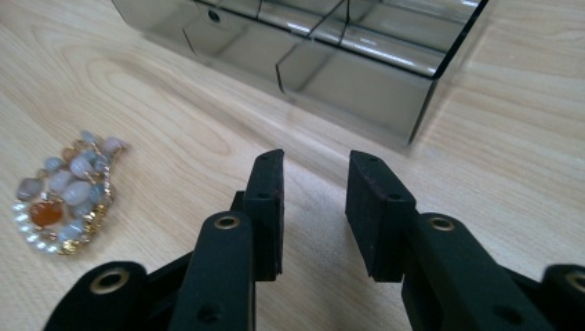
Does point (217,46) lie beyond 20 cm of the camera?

nope

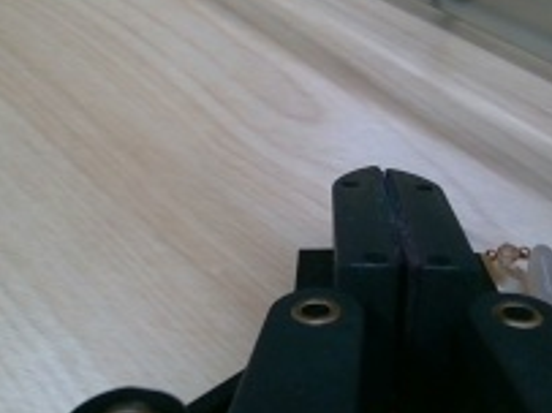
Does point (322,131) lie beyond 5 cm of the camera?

yep

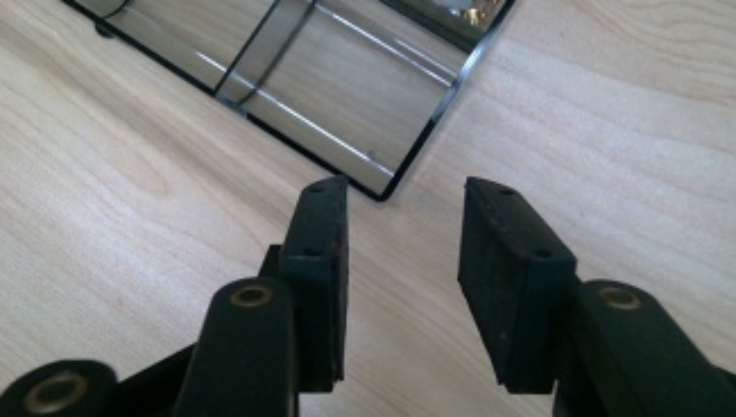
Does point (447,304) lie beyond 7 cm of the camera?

yep

